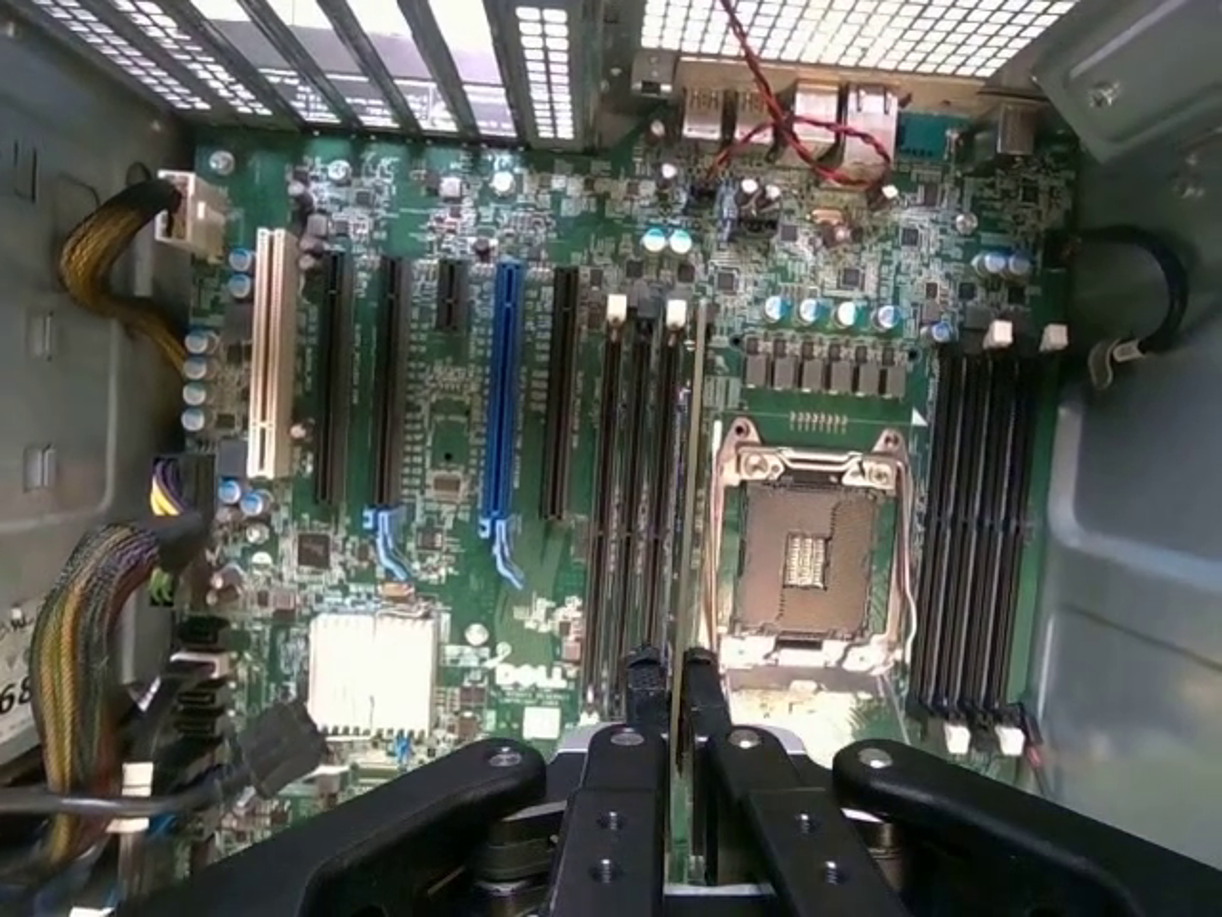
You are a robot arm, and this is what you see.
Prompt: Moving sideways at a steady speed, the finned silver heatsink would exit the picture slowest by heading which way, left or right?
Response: right

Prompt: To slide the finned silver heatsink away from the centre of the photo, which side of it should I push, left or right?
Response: right

